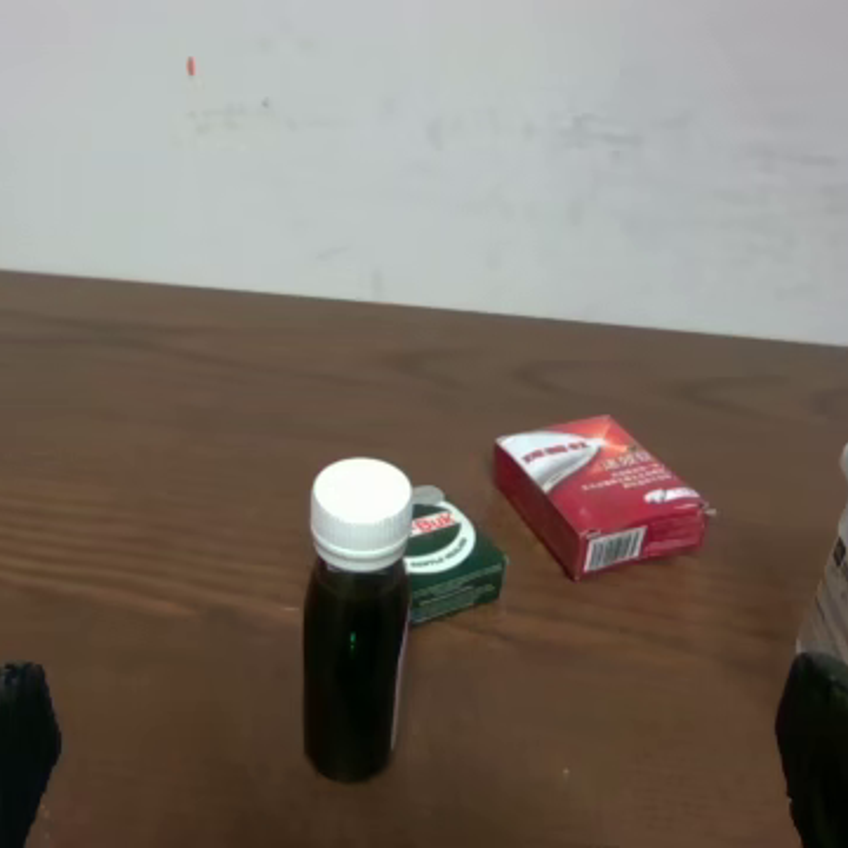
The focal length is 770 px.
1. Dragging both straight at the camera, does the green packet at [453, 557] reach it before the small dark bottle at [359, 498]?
no
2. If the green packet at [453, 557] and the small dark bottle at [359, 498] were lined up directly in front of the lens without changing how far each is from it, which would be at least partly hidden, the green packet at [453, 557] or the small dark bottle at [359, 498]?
the green packet
